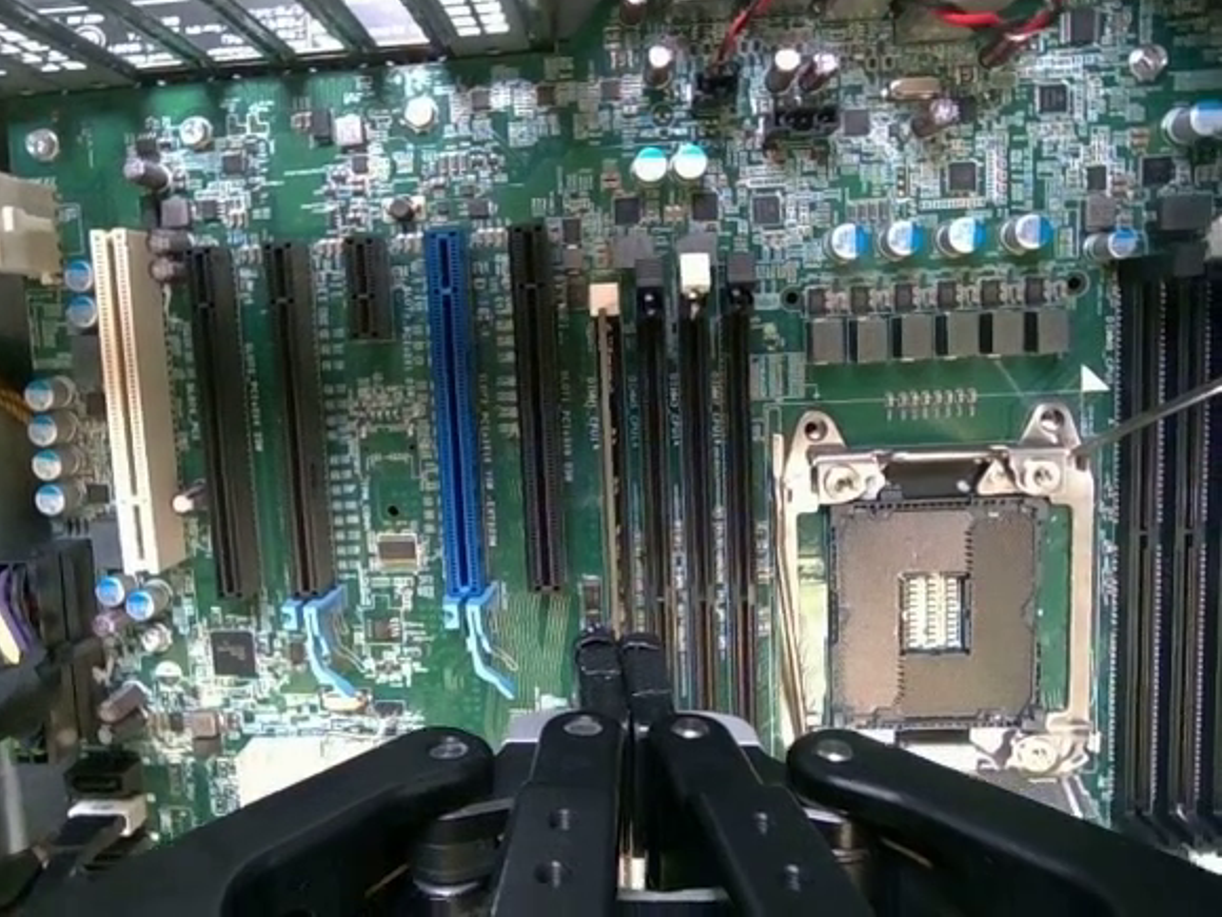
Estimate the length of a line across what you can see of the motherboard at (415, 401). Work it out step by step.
Actual span ≈ 26.9 cm
Edge pixels: (35, 409), (1115, 389)
Span in pixels = √((1115 - 35)² + (409 - 389)²) = 1080 px
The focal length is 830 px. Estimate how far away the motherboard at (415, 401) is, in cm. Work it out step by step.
Depth = focal length × actual span / span in pixels = 830 × 26.9 / 1080 = 20.7 cm
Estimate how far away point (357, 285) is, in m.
0.20
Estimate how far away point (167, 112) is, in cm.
21.0
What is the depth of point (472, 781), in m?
0.10
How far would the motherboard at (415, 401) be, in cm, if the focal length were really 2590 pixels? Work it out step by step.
Depth = focal length × actual span / span in pixels = 2590 × 26.9 / 1080 = 64.5 cm
